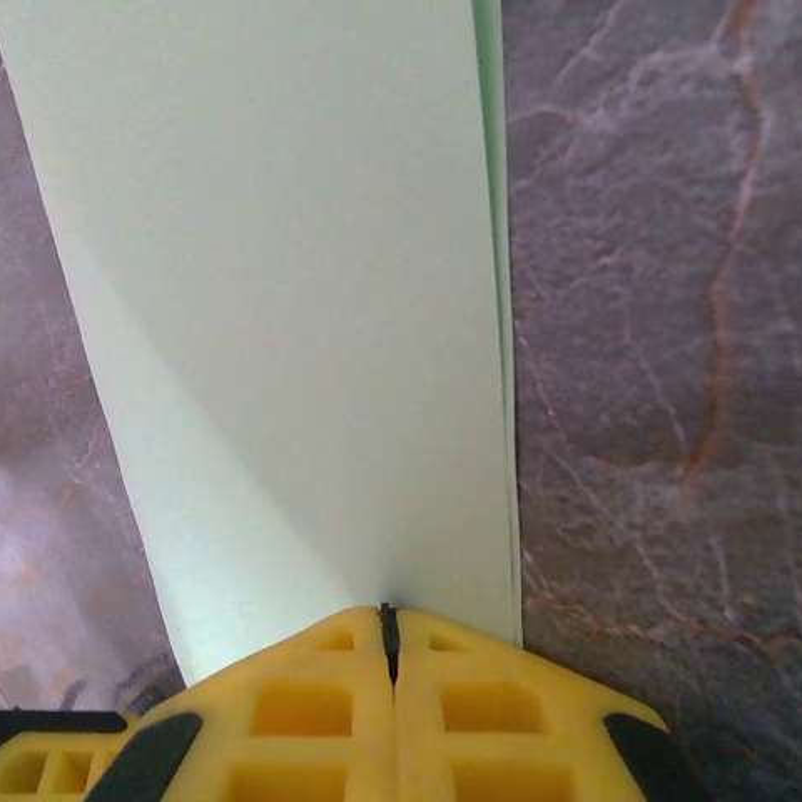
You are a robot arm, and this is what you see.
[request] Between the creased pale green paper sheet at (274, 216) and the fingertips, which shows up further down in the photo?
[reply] The fingertips
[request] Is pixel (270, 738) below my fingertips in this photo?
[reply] Yes
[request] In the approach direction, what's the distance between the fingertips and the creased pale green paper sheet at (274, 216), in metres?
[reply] 0.017 m
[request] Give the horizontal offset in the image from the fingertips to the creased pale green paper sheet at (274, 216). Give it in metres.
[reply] 0.017 m to the left
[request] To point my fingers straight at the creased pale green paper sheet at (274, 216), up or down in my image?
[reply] Up
